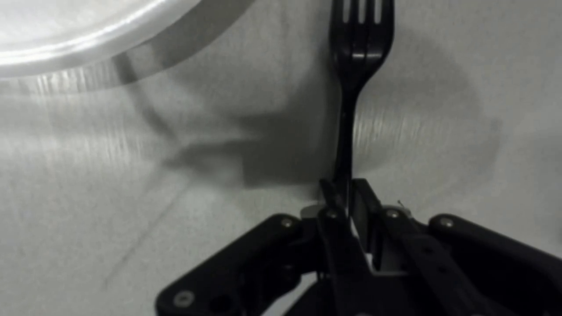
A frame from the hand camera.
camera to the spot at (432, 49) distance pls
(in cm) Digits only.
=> 16.8
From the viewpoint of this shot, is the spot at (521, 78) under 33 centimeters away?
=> Yes.
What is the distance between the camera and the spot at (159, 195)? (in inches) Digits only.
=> 6.3
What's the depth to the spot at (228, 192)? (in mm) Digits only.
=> 170
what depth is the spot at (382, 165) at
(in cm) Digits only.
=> 18.8
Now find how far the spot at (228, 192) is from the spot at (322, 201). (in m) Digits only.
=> 0.055
